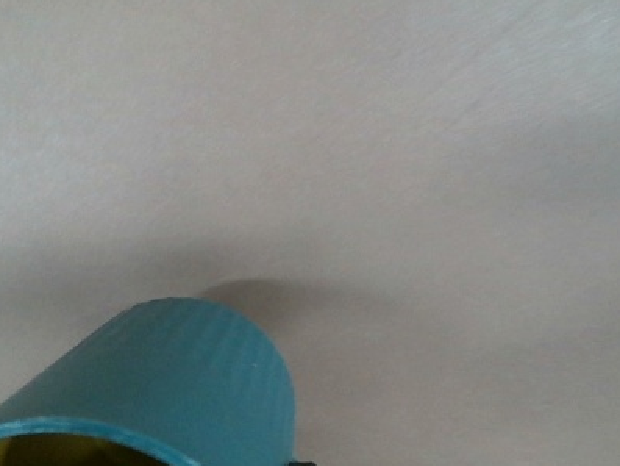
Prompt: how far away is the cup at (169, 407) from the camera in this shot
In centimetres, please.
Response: 12.8 centimetres

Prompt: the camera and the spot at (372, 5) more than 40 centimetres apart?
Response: nope

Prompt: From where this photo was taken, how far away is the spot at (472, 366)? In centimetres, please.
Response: 24.0 centimetres

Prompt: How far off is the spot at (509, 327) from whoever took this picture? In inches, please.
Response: 9.3 inches

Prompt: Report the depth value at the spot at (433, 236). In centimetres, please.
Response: 23.4 centimetres

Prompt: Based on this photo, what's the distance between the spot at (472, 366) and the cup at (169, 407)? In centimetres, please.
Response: 14.8 centimetres

